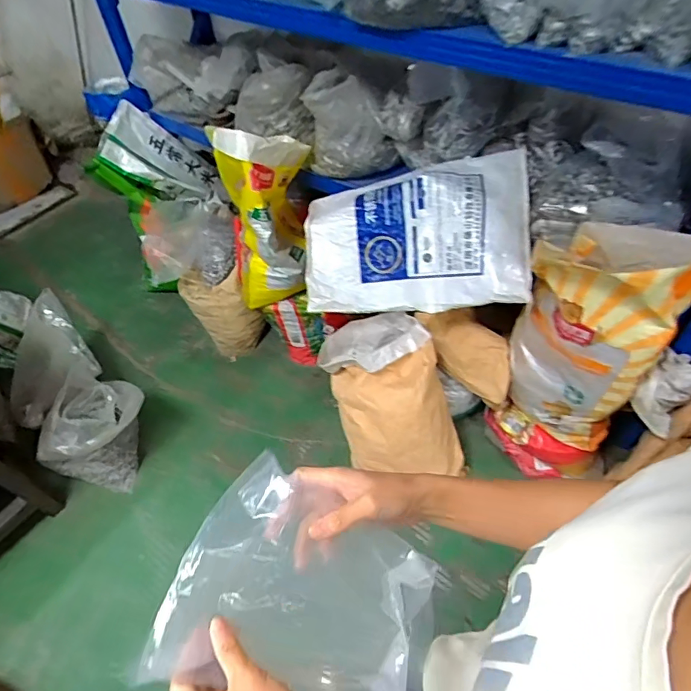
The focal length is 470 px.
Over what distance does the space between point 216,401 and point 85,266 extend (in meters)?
1.038

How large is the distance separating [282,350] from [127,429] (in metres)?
0.602

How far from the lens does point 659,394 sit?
1093mm

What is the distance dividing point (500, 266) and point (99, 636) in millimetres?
1404

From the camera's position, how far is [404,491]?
408mm

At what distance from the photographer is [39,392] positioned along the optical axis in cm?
152.9

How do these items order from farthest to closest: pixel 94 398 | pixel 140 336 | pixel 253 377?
pixel 140 336 → pixel 253 377 → pixel 94 398

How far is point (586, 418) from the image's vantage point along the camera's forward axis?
121.7 cm

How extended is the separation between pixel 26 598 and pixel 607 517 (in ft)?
5.075

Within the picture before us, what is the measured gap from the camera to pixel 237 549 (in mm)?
381

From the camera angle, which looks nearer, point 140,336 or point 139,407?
point 139,407

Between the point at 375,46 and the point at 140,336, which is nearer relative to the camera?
the point at 375,46

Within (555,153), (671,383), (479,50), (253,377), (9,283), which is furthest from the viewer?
(9,283)

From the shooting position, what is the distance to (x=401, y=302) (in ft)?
4.103

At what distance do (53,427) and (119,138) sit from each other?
1.077m

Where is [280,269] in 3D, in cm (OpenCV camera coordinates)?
(-20.7, -24.0, 150.4)

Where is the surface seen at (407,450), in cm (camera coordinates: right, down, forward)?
(16.4, 27.6, 124.6)

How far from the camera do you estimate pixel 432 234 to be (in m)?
1.220

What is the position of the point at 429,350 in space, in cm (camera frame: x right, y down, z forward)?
(21.3, 1.1, 120.4)

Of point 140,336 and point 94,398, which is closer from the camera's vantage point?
point 94,398

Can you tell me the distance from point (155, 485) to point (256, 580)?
1221 mm

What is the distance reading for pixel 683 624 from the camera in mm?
201

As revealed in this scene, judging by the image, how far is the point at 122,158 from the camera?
1.661m
